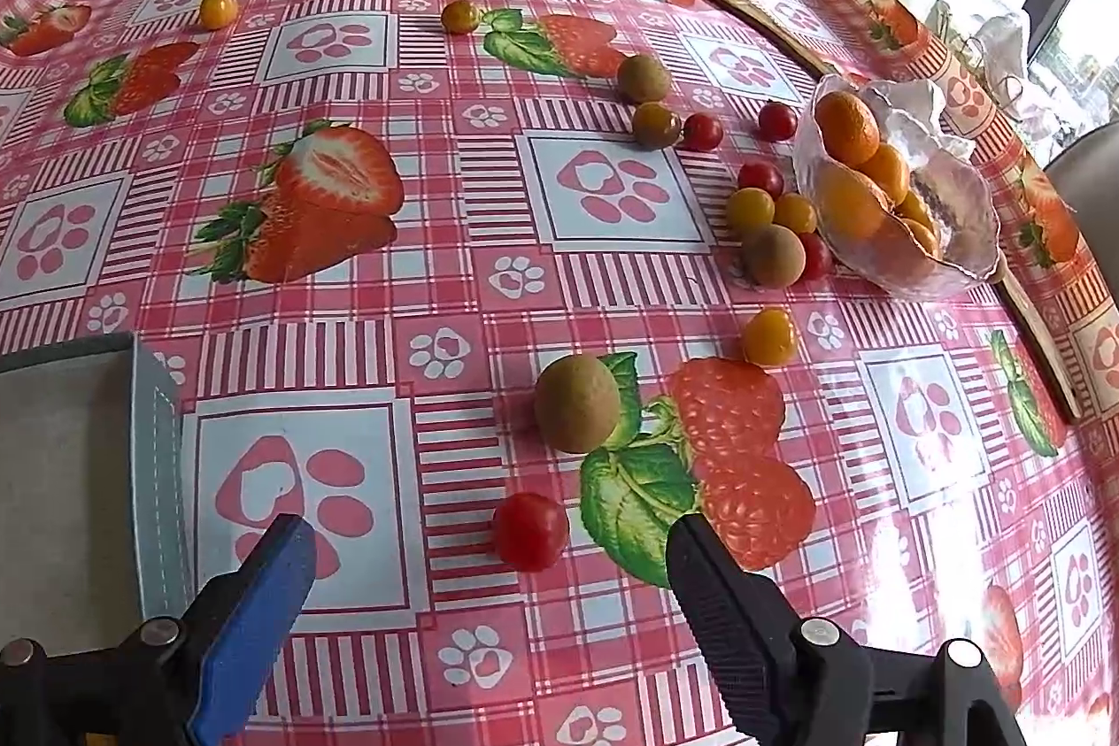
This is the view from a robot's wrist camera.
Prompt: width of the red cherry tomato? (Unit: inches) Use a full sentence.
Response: The estimated width of the red cherry tomato is 0.8in.

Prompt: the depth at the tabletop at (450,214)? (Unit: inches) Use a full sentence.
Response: In this image, the depth of the tabletop is roughly 7.9in.

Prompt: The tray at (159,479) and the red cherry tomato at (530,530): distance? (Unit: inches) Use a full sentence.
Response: Measured point to point, the tray and the red cherry tomato are 4.0in apart.

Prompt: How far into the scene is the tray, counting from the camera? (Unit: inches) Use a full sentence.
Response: In camera coordinates, the tray has a depth of 5.0in.

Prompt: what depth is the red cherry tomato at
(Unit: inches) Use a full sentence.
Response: From where the picture was taken, the red cherry tomato is about 5.4in away.

